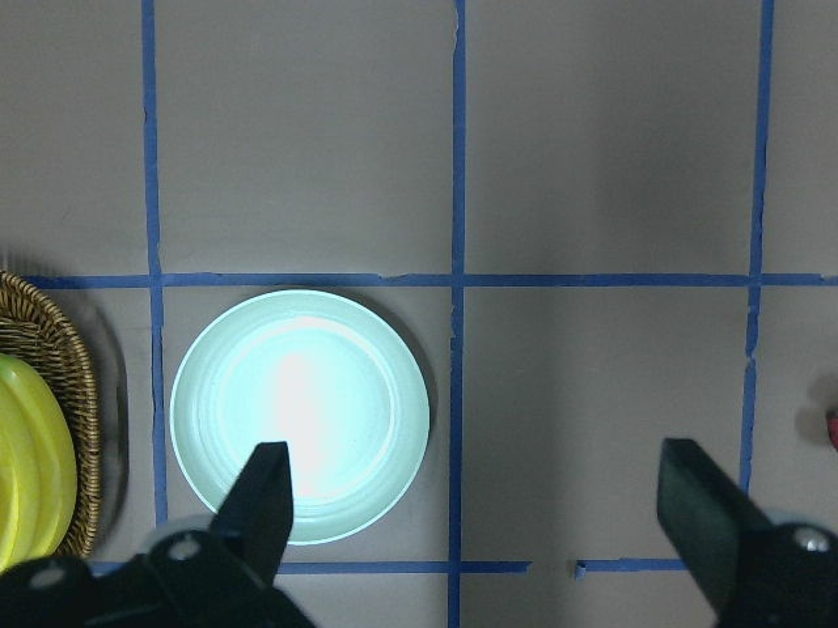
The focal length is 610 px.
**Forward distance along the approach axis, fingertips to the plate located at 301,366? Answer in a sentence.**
The forward distance from the fingertips along the tool axis to the plate located at 301,366 is 31.3 cm.

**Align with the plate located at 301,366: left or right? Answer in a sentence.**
Relative to the end effector, the plate located at 301,366 falls on the left.

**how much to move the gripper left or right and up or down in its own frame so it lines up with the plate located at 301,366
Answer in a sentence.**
The in-plane displacement from the gripper axis to the plate located at 301,366 amounts to 11.9 cm left and 7.1 cm down.

